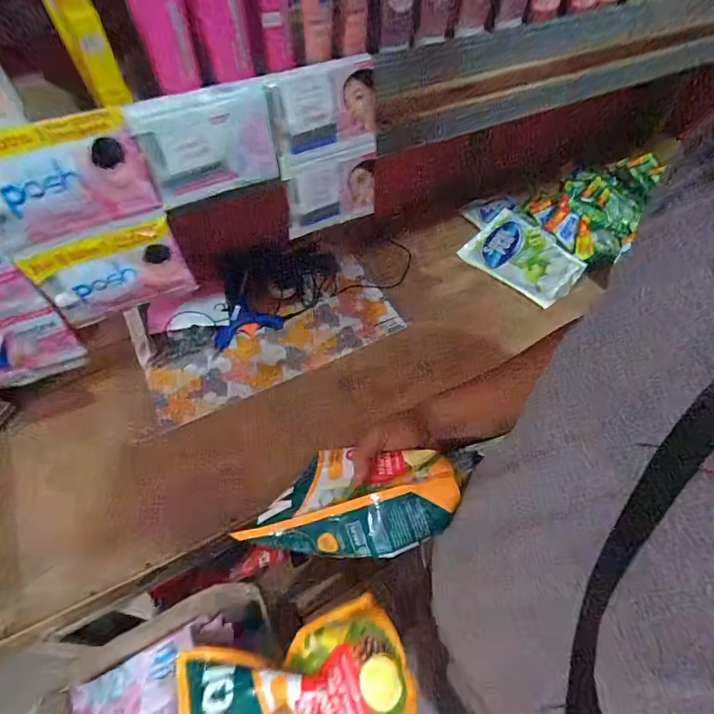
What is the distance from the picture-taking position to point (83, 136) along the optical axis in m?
0.338

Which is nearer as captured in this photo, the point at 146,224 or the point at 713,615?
the point at 713,615

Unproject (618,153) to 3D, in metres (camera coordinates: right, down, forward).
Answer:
(0.709, -0.551, 1.164)

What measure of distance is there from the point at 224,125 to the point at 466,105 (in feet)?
0.989

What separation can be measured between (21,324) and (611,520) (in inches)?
20.53

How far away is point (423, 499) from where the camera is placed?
1.319ft

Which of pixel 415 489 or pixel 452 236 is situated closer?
pixel 415 489

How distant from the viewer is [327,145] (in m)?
0.428

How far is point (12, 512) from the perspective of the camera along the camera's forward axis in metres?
0.631

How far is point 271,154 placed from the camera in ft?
1.355

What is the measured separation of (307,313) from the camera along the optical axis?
0.848m

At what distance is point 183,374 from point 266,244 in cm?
29.4

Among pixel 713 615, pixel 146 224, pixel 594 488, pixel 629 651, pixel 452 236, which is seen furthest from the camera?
pixel 452 236

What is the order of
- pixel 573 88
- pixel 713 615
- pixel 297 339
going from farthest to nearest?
pixel 297 339 → pixel 573 88 → pixel 713 615

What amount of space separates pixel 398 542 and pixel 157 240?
369mm

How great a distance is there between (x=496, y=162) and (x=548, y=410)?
35.96 inches

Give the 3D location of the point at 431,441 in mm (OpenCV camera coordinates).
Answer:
(84, 96, 484)

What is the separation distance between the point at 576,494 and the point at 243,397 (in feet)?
1.964

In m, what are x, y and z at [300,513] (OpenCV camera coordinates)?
(-0.056, 0.155, 0.426)

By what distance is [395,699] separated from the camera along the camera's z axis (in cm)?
38.0

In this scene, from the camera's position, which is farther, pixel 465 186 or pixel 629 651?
pixel 465 186

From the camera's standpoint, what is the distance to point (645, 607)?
0.192m

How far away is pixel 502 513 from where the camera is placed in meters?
0.331
